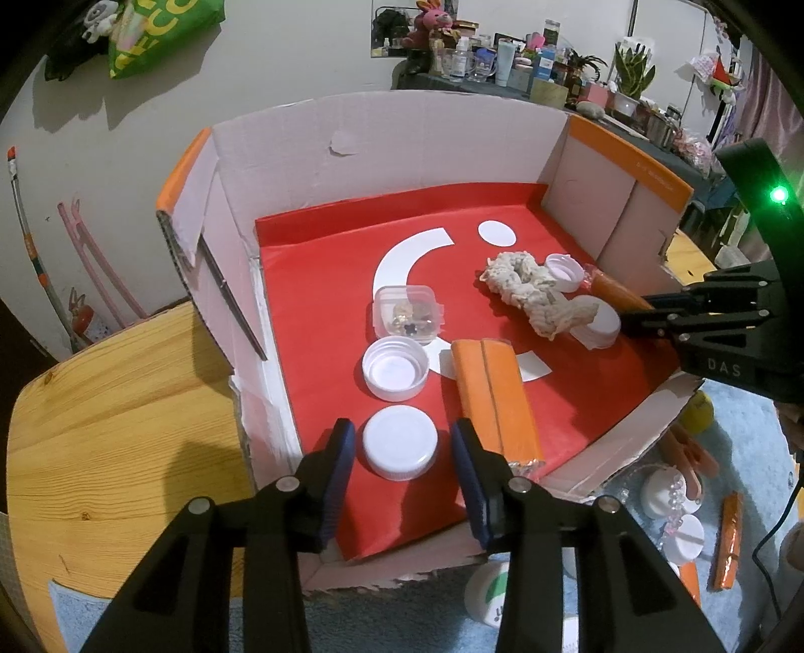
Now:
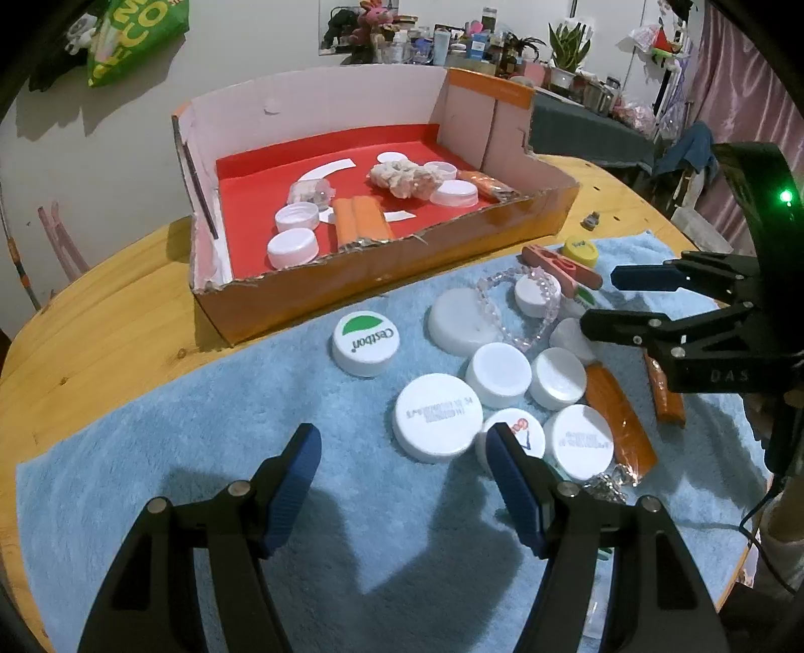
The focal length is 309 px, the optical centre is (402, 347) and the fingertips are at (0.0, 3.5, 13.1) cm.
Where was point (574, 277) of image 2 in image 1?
[698, 470]
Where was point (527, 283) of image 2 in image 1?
[661, 486]
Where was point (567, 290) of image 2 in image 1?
[690, 491]
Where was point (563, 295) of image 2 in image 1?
[686, 499]
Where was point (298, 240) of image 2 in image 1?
[415, 452]
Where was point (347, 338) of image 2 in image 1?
[491, 605]
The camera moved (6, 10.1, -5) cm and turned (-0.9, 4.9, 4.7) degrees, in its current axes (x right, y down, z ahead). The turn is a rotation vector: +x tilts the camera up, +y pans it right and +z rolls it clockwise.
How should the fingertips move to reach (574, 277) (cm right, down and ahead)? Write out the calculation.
Match in image 1: (698, 470)
Lens distortion: too large to triangulate
Depth by eye: about 17.3 cm
Right of the camera: about 11.1 cm
Down from the camera: about -4.5 cm
From the fingertips = (right, down, depth) - fingertips = (11.1, -4.5, 17.3) - (0.0, 3.5, 13.1) = (11.1, -8.0, 4.2) cm
Is that point where the fingertips would close? no
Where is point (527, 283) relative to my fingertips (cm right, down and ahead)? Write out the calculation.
Match in image 1: (661, 486)
Lens distortion: too large to triangulate
Depth by eye: about 17.4 cm
Right of the camera: about 7.6 cm
Down from the camera: about -3.9 cm
From the fingertips = (right, down, depth) - fingertips = (7.6, -3.9, 17.4) - (0.0, 3.5, 13.1) = (7.6, -7.4, 4.3) cm
Is that point where the fingertips would close? no
